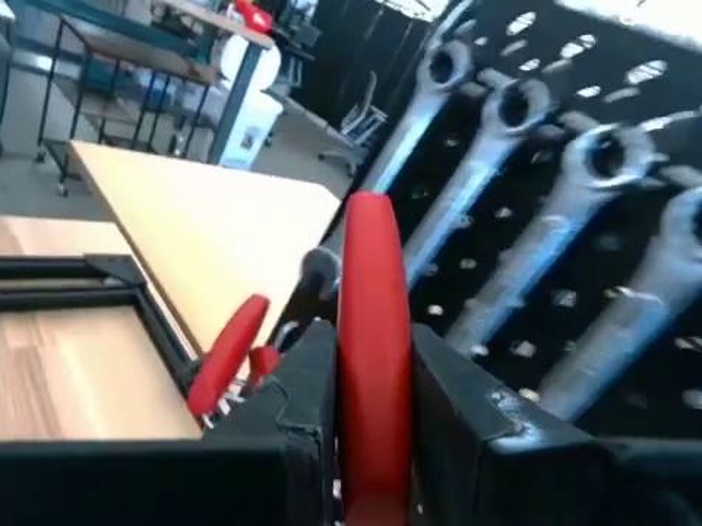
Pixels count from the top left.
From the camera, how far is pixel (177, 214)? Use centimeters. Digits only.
84.1
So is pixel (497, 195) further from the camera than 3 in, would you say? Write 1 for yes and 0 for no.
1
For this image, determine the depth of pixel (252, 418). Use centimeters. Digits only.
6.3
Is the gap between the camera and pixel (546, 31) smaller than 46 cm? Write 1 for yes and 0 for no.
1
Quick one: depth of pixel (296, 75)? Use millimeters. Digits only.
4855
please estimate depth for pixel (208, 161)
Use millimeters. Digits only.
3201
